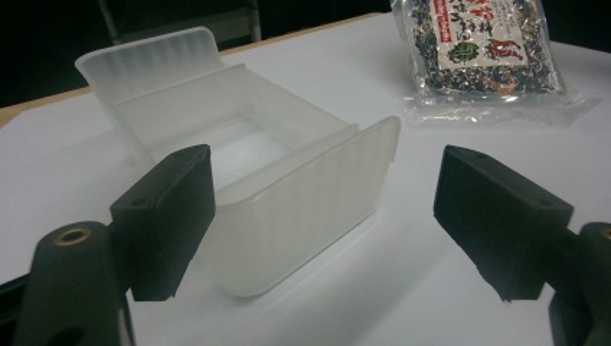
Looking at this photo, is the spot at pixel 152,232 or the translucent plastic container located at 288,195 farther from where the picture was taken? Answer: the translucent plastic container located at 288,195
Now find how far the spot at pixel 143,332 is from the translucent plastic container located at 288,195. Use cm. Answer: 11.9 cm
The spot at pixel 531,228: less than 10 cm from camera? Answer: yes
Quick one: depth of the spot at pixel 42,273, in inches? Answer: 2.2 in
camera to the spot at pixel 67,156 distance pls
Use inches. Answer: 12.0 in
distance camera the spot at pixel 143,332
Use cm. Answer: 17.6 cm
